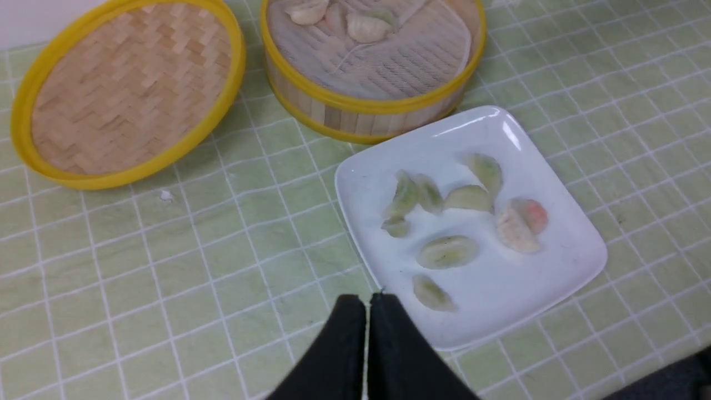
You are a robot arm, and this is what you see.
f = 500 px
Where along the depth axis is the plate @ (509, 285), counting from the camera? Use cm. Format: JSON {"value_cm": 51.3}
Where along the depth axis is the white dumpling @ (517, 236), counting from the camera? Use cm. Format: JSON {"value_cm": 51.8}
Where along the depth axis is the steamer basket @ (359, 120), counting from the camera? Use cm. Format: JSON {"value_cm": 54.1}
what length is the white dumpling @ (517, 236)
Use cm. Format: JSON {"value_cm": 4.8}
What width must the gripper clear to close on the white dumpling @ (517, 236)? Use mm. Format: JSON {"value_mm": 31}
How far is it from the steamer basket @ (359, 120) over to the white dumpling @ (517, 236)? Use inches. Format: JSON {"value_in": 8.1}
